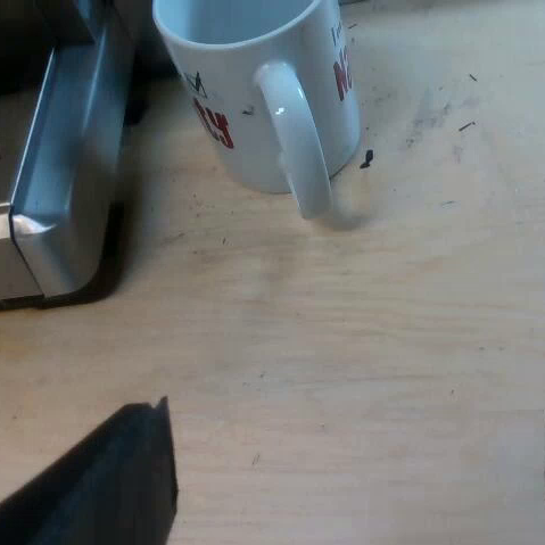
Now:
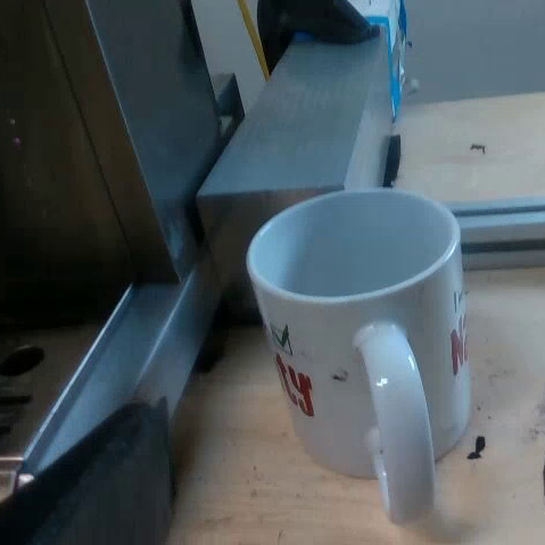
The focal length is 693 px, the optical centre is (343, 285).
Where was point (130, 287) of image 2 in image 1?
[53, 51]
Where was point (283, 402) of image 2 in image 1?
[207, 140]
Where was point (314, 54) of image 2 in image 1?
out of view
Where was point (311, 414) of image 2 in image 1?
[231, 146]
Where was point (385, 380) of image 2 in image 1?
[282, 109]
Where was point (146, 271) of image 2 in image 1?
[63, 36]
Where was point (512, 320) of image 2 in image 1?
[395, 48]
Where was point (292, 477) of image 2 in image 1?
[225, 198]
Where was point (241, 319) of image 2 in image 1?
[157, 71]
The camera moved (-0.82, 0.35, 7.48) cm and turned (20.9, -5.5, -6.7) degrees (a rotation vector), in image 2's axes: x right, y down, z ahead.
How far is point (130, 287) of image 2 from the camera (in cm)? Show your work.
In image 1: (53, 51)
Lens distortion: small
Without the rotation = (53, 51) rotated by (-20.9, 5.5, 6.7) degrees = (155, 290)
Parallax in x = 155 − 130 = 25 px
Pixels from centre = 155 − 343 = -188 px
Depth = (focal length × move right − pixels from centre × move ahead) ÷ parallax = (693 × (-0.82) − (-188) × 7.48) ÷ 25 = (-568.26 − (-1406.24)) ÷ 25 = 837.98 ÷ 25 = 33.5 cm
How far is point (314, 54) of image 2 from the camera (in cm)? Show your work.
In image 1: out of view, so can't triangulate
Depth by eye ≈ 54.3 cm
